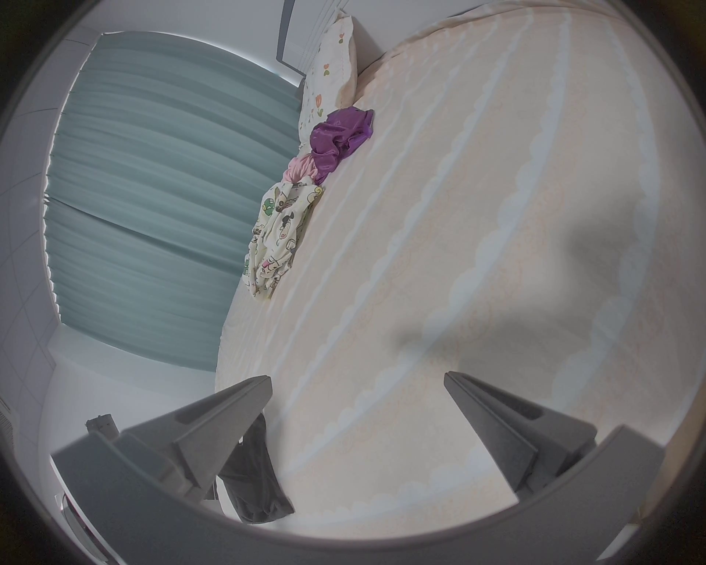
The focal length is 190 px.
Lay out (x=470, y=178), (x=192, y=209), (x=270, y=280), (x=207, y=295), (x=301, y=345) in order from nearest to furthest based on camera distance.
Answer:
(x=470, y=178) → (x=301, y=345) → (x=270, y=280) → (x=192, y=209) → (x=207, y=295)

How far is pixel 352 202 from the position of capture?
25.4cm

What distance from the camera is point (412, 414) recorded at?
0.106m

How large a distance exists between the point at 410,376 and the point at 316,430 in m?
0.136

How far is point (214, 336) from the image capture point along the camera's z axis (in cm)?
187.3

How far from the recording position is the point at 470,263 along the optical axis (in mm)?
108

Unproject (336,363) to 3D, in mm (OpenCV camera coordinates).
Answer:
(-16, 80, 181)

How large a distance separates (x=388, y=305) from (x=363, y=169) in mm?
219

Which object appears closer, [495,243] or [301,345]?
[495,243]

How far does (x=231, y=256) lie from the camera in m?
1.526

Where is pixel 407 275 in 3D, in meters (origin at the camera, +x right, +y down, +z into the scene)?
(0.044, -0.006, 0.146)

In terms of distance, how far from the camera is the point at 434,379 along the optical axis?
0.104 metres

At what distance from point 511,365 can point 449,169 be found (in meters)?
0.153

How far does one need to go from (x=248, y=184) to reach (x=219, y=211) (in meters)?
0.323

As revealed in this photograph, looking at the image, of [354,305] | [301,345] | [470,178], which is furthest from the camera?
[301,345]

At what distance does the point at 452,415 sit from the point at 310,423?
0.166 meters

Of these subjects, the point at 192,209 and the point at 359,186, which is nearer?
the point at 359,186

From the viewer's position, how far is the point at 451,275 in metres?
0.117

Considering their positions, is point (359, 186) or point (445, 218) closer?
point (445, 218)

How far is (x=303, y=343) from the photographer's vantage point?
246mm

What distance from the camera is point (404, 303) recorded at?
5.54 inches

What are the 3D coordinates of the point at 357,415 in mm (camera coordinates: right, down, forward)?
(5, 111, 140)

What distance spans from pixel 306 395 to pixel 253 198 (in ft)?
5.236
